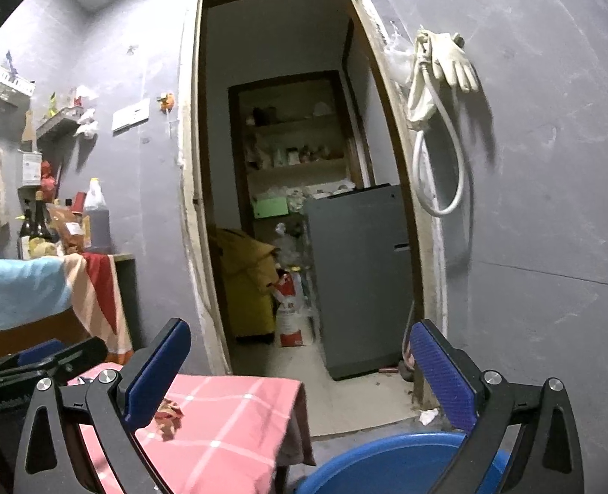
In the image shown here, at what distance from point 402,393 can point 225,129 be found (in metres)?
2.146

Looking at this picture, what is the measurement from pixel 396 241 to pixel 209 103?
6.194 ft

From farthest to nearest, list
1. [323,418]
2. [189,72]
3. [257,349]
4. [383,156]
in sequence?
[257,349], [383,156], [323,418], [189,72]

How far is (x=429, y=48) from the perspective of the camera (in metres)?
0.504

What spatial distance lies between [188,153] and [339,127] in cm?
155.2

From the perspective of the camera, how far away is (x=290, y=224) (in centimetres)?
167.8

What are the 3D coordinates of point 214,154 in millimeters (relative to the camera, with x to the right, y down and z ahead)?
(-712, -739, 1930)

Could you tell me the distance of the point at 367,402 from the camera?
945 millimetres

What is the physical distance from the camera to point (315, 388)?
44.06 inches

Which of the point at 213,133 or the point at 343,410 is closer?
the point at 343,410

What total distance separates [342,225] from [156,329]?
82.6 centimetres

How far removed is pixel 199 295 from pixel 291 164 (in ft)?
4.910

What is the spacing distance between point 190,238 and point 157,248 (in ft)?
0.404

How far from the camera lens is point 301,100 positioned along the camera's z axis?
1996 millimetres

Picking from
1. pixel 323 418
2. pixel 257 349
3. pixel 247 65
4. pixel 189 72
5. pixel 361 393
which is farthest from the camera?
pixel 247 65

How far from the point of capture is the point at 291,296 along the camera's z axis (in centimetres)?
165.4

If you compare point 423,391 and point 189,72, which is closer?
point 189,72

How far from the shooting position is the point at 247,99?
1.993 metres

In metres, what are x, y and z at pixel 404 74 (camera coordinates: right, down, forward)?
(0.305, -0.516, 0.625)

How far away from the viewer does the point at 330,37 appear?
1483 millimetres

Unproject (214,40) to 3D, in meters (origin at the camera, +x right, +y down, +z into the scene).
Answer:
(-0.638, -1.498, 1.392)

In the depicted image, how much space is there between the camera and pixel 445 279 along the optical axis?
72.9 cm

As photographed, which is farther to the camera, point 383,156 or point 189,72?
point 383,156
